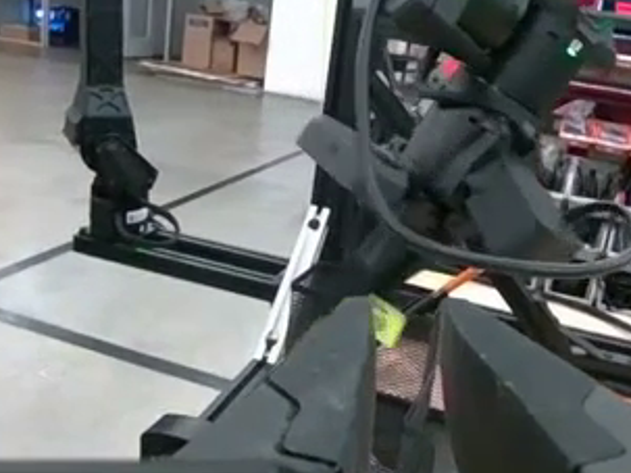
| the spot at (598, 151) depth value | 207cm. |
| Distance (the spot at (46, 155), the spot at (30, 167)) | 35cm. |
| distance camera to the spot at (30, 167) | 398cm. |
| depth reading for the spot at (352, 384) | 8cm. |
| camera depth of the spot at (461, 78) | 36cm. |
| distance from camera to the spot at (290, 180) | 412cm. |
| z offset the spot at (46, 155) from the spot at (215, 190) | 58cm. |
